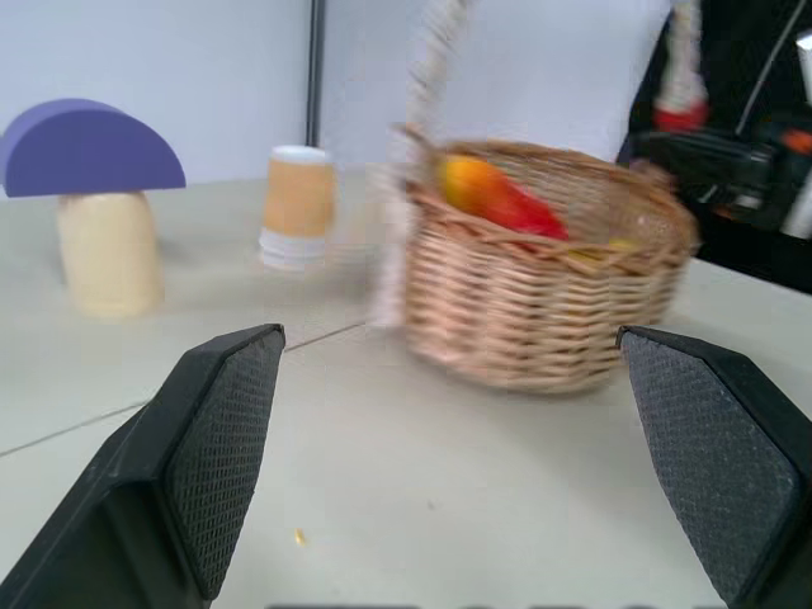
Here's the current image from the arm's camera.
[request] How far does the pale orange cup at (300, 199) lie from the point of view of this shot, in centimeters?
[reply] 42.1cm
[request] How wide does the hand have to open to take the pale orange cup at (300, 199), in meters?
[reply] 0.060m
